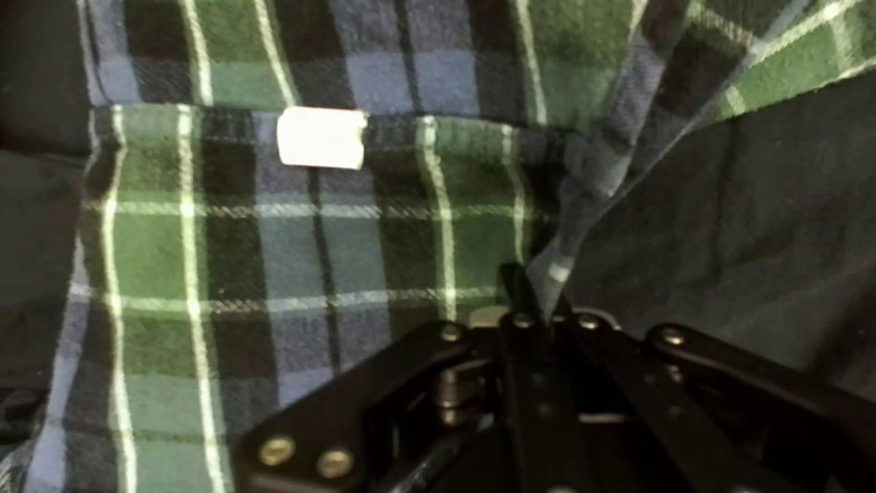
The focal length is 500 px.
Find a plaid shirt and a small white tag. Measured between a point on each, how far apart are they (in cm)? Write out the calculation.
Plaid shirt: at (263, 266), depth ≈ 15.8 cm
Small white tag: at (317, 131), depth ≈ 15.4 cm
Offset across the image ≈ 4.5 cm
Depth offset = 15.8 - 15.4 = 0.4 cm
Distance = sqrt(offset across the image^2 + depth offset^2) = sqrt(4.5^2 + 0.4^2) = 4.5 cm
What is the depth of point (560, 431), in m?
0.082
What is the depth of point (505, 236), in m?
0.163
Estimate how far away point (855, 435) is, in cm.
9.0
